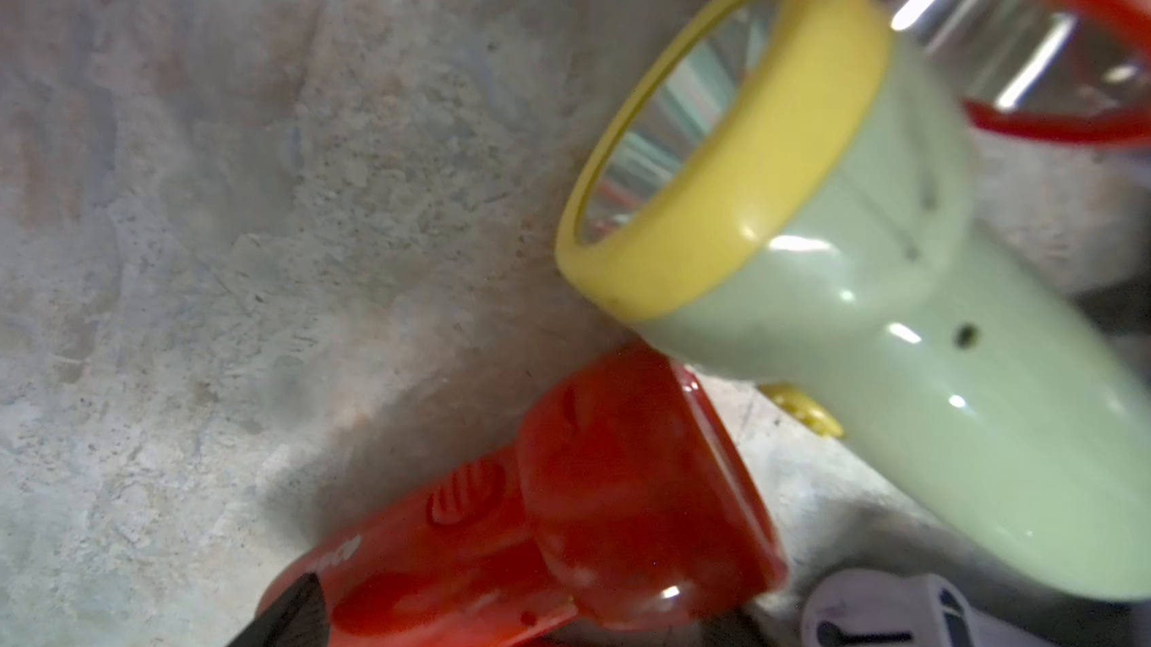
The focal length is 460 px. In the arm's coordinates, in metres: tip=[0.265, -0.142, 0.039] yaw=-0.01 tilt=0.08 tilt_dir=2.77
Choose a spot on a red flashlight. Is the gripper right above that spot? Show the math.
Red flashlight: at (542, 534)
Where the gripper would land: (509, 588)
Error right in the picture ≈ 0.007 m
Error up in the picture ≈ 0.017 m
Picture right, in the arm's axes = (cos(yaw), sin(yaw)) = (cos(-0.01), sin(-0.01)) = (1.000, -0.010)
Picture up, in the arm's axes = (-sin(yaw), cos(yaw)) = (0.010, 1.000)
Move = error right × picture right + error up × picture up = 0.007 × (1.000, -0.010) + 0.017 × (0.010, 1.000) = (0.007, 0.017) m
Target = tip + move = (0.265, -0.142) + (0.007, 0.017) = (0.272, -0.125) m
Length of the move = √(0.007² + 0.017²) = 0.018 m
Lined up (within 0.02 m)? 0.018 < 0.02, so yes
